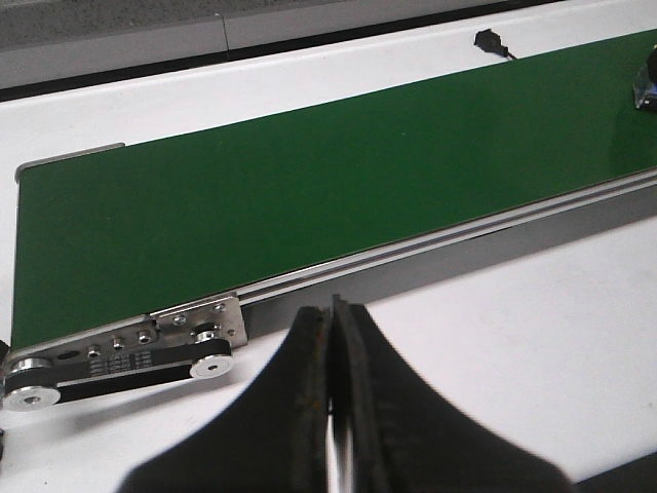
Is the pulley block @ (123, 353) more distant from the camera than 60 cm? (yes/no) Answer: no
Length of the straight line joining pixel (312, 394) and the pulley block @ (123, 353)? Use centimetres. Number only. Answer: 25.8
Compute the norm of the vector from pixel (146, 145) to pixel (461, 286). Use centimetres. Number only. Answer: 26.5
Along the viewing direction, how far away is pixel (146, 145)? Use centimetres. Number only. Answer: 38.8
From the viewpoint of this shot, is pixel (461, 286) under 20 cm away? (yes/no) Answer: no
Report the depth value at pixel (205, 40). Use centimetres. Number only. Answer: 54.7
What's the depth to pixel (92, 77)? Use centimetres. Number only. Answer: 54.3
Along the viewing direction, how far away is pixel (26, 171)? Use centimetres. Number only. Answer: 37.0
